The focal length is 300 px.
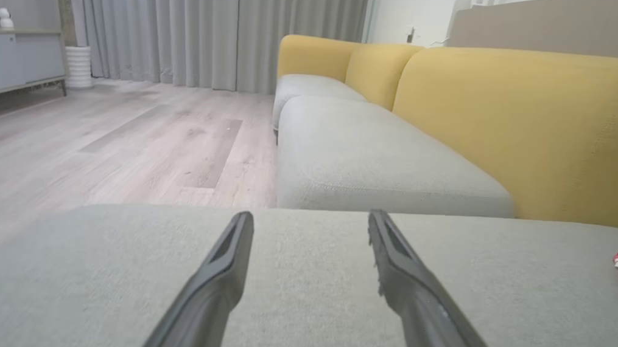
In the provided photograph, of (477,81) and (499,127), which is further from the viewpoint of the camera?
(477,81)

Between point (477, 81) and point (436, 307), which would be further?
point (477, 81)

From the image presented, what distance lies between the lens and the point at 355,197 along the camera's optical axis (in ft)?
2.141

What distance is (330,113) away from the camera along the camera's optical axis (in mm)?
1183

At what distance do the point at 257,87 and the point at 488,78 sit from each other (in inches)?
123.02

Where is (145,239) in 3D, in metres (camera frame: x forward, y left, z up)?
(0.346, 0.194, -0.079)

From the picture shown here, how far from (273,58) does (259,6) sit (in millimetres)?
548

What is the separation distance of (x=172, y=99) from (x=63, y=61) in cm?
86.0

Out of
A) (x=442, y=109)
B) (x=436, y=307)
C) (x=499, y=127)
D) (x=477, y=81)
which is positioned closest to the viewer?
(x=436, y=307)

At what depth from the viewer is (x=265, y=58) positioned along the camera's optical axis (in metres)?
3.624

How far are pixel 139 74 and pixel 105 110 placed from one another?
1.562 metres

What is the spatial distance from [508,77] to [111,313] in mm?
1069

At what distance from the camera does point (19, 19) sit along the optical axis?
2366 mm

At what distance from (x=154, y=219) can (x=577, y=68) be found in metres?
0.948

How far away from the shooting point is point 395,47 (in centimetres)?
182.6

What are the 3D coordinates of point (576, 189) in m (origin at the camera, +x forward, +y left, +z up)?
(0.651, -0.604, -0.035)

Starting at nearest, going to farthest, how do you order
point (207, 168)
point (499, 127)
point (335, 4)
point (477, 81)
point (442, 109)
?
point (499, 127) < point (477, 81) < point (442, 109) < point (207, 168) < point (335, 4)

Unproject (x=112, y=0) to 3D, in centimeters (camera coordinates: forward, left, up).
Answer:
(322.9, 211.0, 186.7)

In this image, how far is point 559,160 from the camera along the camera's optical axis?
67.4 cm

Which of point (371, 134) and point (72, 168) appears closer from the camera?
point (371, 134)

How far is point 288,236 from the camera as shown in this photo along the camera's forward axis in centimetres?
37.8

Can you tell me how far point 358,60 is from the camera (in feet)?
8.054

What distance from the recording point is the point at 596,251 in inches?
17.01
